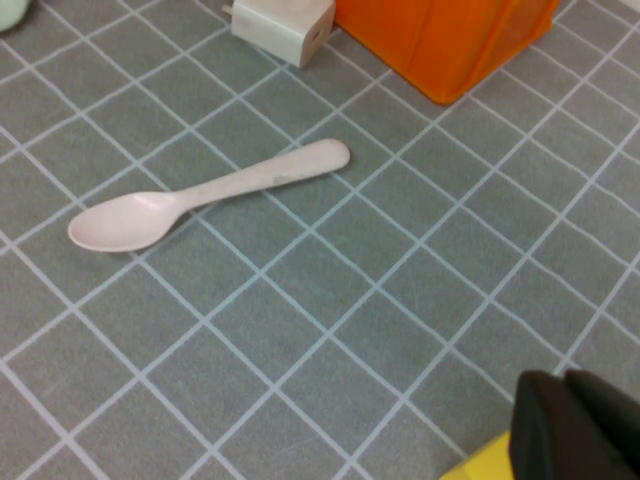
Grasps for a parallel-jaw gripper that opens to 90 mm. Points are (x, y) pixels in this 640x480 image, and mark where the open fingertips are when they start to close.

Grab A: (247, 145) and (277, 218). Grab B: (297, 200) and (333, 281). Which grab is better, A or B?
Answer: A

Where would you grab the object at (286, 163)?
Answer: [[209, 170], [234, 220]]

